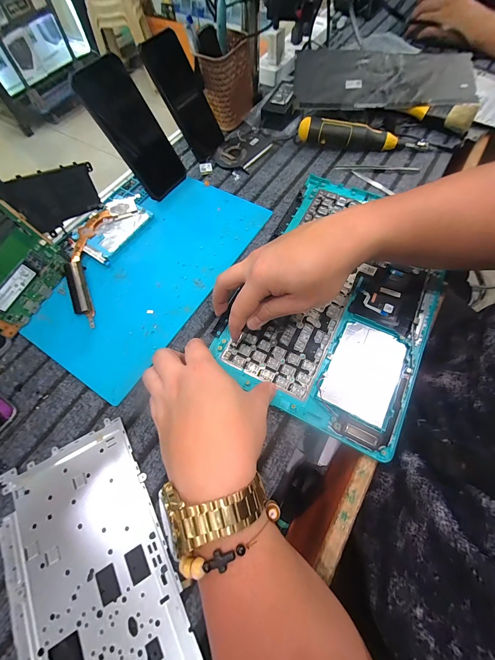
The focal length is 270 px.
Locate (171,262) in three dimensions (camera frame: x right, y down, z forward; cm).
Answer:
(-10.8, -9.7, 38.4)

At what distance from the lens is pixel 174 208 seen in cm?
43.2

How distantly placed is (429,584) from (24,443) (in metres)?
0.388

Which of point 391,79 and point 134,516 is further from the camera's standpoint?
point 391,79

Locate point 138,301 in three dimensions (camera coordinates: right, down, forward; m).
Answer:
(-0.145, -0.038, 0.359)

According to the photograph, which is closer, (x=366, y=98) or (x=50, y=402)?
(x=50, y=402)

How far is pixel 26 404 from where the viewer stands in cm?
30.9

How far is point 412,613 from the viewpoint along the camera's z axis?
0.191m

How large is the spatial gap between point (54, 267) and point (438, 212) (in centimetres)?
44.9

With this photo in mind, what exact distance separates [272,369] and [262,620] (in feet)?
0.653

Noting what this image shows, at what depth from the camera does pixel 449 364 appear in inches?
13.09

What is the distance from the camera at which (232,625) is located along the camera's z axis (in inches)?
6.32

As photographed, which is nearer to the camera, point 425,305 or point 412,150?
point 425,305

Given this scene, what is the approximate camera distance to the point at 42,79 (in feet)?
6.214

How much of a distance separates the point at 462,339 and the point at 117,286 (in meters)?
0.457

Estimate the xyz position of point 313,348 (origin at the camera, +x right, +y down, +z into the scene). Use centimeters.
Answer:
(7.8, 2.2, 32.1)

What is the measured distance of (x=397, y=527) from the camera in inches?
9.62

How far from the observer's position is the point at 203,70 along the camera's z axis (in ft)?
1.452

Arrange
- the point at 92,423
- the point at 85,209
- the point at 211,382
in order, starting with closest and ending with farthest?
the point at 211,382
the point at 92,423
the point at 85,209

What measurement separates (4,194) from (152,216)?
0.564 feet

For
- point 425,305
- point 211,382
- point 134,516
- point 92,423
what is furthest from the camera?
point 425,305

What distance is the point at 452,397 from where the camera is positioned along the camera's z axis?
28.5 cm

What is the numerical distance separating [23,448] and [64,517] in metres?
0.090
